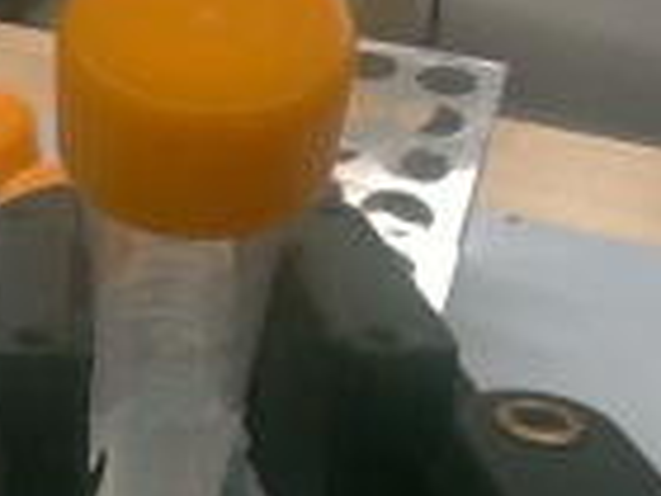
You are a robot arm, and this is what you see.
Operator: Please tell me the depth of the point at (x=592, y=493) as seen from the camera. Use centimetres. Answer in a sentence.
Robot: The point at (x=592, y=493) lies at roughly 7.0 cm from the camera.
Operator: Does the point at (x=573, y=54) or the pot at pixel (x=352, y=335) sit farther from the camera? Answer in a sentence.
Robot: This image doesn't seem to have a pot in it.
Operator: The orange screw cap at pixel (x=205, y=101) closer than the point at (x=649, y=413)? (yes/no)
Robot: yes
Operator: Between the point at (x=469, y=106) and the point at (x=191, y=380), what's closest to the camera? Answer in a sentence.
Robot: Depth-wise, of the point at (x=469, y=106) and the point at (x=191, y=380), the nearer is the point at (x=191, y=380).
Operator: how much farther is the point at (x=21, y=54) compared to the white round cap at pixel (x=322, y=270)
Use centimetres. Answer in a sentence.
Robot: I don't see a white round cap.
